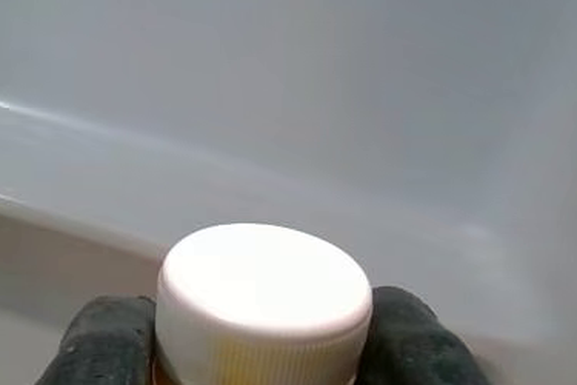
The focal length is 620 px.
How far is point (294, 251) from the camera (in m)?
0.09
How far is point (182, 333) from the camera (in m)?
0.08
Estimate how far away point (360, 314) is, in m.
0.08
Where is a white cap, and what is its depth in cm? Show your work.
Pixel: (262, 318)
Edge pixels: (156, 325), (363, 342)
Span in pixels = √((363 - 156)² + (342 - 325)²) = 208 px
Actual span ≈ 2.6 cm
Depth = focal length · actual span / span in pixels = 620 · 2.6 / 208 = 7.8 cm
